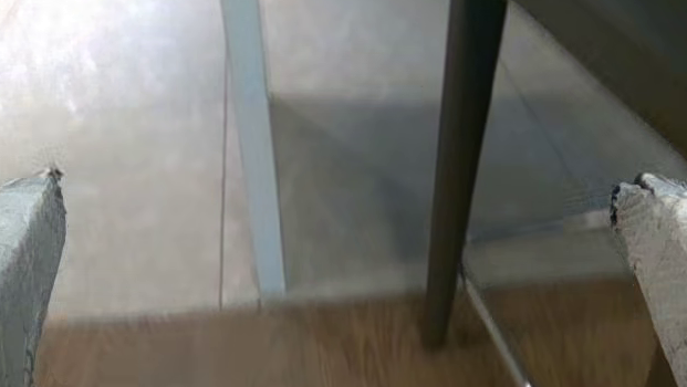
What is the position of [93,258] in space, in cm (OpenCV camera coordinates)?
(-39.8, 10.2, 110.7)

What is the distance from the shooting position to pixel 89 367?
3.068ft

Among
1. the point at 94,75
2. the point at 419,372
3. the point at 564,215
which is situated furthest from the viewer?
the point at 94,75

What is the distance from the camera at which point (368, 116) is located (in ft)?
4.718

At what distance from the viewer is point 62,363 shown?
943 millimetres

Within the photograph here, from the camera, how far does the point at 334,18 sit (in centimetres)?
180.3

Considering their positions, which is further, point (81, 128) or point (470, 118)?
point (81, 128)

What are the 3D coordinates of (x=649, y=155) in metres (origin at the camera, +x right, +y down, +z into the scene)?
(0.536, -0.066, 1.323)

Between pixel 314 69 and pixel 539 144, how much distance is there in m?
0.519

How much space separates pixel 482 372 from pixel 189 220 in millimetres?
533

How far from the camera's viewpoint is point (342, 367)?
942 mm

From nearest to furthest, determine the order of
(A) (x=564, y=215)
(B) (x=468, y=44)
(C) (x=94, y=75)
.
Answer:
(B) (x=468, y=44) < (A) (x=564, y=215) < (C) (x=94, y=75)

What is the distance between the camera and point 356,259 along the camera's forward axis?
1106mm

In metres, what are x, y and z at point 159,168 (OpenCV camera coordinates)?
(-0.339, -0.046, 1.300)

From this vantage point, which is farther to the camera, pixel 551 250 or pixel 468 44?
pixel 551 250

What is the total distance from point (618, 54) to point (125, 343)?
2.513 feet

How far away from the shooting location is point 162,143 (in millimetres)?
1368

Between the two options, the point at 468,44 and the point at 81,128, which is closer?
the point at 468,44

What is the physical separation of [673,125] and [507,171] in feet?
2.959

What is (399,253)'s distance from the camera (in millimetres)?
1115

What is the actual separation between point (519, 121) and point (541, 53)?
295 millimetres

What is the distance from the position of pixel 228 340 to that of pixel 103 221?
35.7 cm

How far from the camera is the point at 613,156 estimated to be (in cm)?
131.5
